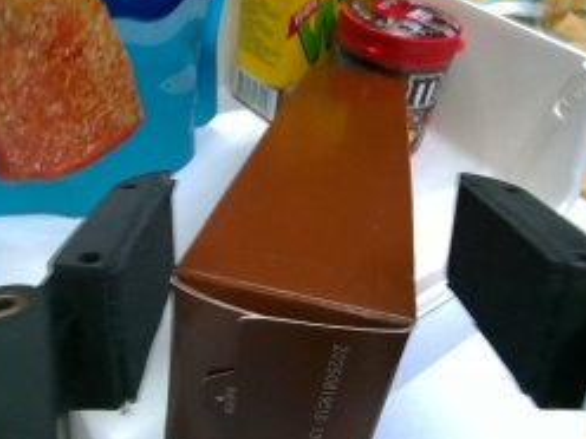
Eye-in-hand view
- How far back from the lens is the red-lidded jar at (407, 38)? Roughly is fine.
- 25 cm.
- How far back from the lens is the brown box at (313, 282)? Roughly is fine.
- 9 cm.
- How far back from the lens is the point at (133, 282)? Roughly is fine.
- 8 cm.
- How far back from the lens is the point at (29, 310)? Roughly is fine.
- 7 cm.
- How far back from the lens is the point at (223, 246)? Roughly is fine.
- 9 cm.
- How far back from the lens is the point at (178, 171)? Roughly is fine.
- 26 cm.
